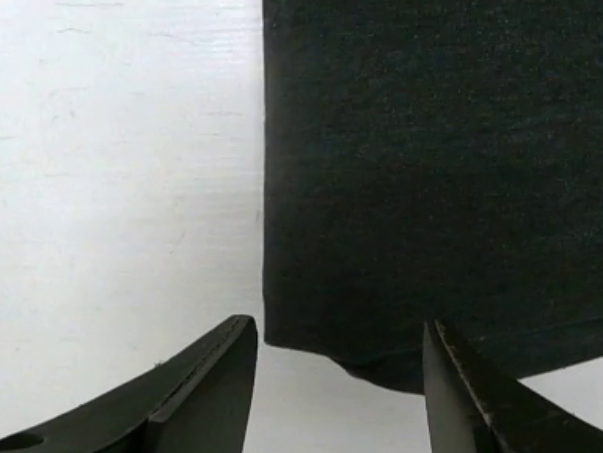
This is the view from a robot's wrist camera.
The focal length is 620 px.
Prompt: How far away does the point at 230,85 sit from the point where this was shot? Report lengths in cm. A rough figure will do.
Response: 28 cm

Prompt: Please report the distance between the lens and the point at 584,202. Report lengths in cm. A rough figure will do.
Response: 22 cm

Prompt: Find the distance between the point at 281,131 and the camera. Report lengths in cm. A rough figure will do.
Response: 24 cm

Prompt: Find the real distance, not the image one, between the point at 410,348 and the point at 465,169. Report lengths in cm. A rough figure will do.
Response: 7 cm

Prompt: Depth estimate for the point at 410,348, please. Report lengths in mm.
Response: 242 mm

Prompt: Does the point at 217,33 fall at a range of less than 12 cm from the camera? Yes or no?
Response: no

